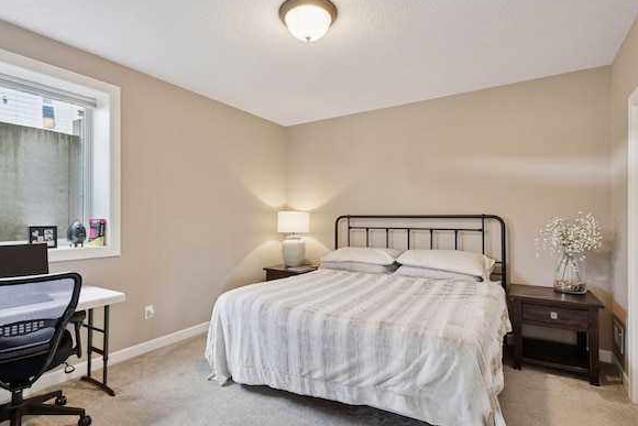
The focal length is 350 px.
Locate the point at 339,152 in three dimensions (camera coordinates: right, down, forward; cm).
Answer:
(26, -77, 448)

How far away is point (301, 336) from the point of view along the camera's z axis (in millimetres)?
2105

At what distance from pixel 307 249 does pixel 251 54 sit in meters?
2.62

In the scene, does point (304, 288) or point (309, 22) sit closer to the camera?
point (309, 22)

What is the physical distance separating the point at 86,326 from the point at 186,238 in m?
1.22

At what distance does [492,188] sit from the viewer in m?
3.50

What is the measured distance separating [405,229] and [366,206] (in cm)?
56

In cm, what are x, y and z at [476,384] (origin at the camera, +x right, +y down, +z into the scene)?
(74, 80, 161)

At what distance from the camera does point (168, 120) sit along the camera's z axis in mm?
3353

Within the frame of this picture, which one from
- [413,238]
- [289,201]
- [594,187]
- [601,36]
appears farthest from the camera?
[289,201]

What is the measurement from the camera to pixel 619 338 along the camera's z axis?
2666 millimetres

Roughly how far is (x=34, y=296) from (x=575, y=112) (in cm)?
420

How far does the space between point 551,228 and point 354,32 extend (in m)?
2.32

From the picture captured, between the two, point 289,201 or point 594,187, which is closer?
point 594,187

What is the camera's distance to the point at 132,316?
3.02 m

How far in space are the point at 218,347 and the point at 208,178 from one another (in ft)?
6.25

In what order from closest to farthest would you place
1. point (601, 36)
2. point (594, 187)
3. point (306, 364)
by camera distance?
point (306, 364) < point (601, 36) < point (594, 187)

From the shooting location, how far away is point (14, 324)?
5.49 ft

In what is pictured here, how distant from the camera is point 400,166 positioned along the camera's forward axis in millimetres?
4038

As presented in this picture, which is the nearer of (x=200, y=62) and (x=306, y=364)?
(x=306, y=364)

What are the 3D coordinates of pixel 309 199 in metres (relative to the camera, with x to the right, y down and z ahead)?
(-0.13, -0.18, 4.70)

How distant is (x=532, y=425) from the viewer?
6.65 feet

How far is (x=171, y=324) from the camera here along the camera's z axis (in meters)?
3.36
